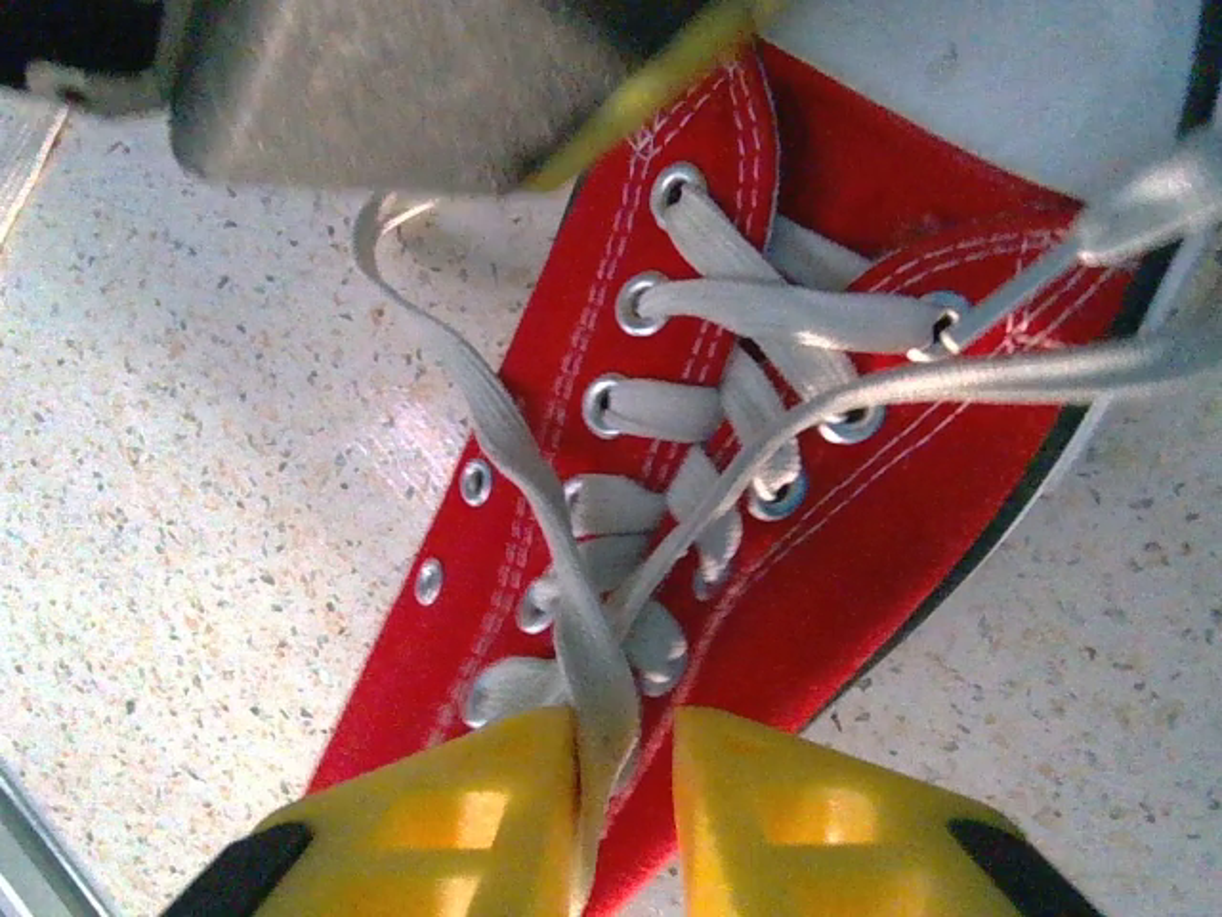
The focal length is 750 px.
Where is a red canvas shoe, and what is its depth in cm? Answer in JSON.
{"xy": [799, 358], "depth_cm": 10.3}
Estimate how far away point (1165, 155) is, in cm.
8.9
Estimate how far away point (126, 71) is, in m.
0.074
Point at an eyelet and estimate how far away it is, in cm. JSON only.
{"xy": [676, 176], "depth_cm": 10.7}
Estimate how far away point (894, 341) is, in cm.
10.0
